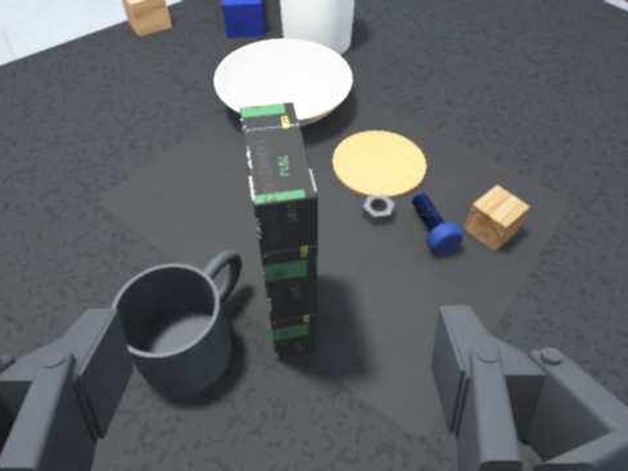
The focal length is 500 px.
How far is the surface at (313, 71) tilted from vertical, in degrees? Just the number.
46
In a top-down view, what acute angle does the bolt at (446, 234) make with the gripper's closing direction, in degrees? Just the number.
71
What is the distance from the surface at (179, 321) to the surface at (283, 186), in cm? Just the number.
19.6
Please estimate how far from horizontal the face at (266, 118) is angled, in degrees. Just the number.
0
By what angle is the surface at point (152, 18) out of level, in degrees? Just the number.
90
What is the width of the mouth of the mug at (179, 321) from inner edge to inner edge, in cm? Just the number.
6.5
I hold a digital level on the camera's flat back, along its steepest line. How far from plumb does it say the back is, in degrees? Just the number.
52
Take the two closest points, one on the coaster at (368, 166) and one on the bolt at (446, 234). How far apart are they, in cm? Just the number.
2.1
